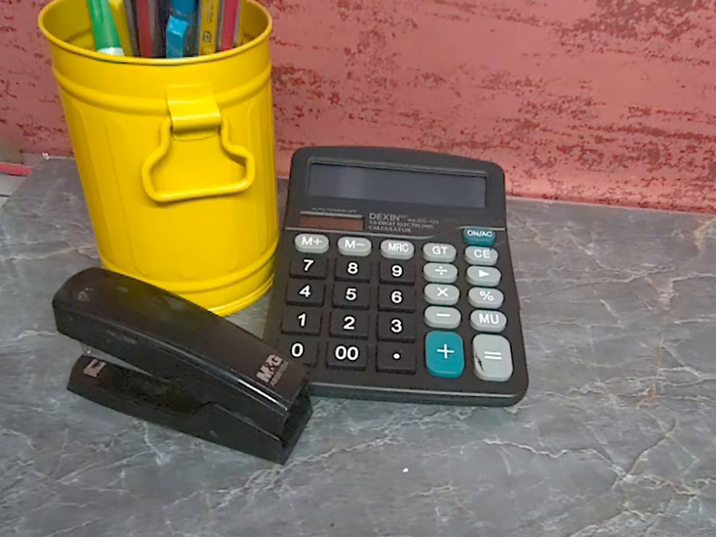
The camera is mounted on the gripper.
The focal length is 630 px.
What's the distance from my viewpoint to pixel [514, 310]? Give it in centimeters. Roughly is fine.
About 30 cm from the camera.
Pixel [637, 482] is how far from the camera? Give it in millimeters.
Looks like 243 mm.
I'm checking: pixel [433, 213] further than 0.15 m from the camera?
Yes
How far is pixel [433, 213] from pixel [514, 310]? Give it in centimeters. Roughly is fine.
I'd say 7 cm.
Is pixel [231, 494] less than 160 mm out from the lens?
No
